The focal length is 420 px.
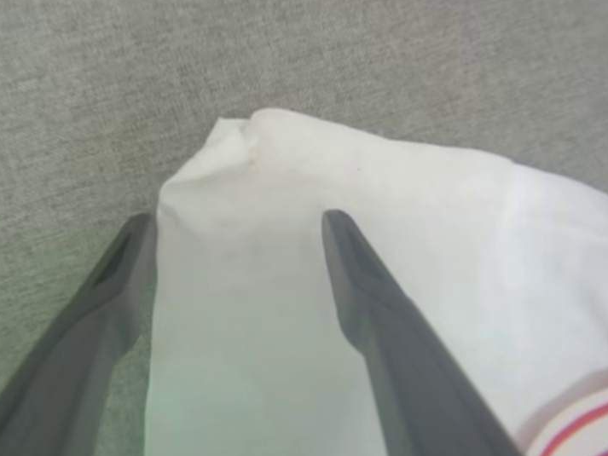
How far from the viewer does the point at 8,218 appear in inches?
4.36

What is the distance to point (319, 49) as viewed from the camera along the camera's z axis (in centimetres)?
13.5

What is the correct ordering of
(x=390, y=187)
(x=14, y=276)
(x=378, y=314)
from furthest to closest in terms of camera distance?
(x=390, y=187) → (x=14, y=276) → (x=378, y=314)

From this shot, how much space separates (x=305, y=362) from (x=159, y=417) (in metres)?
0.044

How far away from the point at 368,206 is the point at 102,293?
8.5cm

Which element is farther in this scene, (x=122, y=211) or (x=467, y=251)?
(x=467, y=251)

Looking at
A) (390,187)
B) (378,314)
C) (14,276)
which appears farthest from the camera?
(390,187)

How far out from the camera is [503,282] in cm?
14.1

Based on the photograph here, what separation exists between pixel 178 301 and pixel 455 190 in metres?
0.094

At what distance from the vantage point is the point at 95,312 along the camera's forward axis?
0.072m

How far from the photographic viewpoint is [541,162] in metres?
0.149

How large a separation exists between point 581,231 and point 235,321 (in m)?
0.118

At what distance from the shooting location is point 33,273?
111mm

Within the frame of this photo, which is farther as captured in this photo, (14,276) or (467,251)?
(467,251)

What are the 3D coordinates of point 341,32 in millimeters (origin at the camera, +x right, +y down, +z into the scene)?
(13, -66, 138)

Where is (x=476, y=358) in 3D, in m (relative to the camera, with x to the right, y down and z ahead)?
(0.053, 0.041, 0.140)

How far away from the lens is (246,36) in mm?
131

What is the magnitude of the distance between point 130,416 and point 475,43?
0.539ft

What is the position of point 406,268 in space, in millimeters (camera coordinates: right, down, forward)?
(32, 12, 136)

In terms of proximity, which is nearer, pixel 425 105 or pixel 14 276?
pixel 14 276

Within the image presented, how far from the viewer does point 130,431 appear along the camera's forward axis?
0.117m

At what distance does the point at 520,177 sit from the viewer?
145 mm
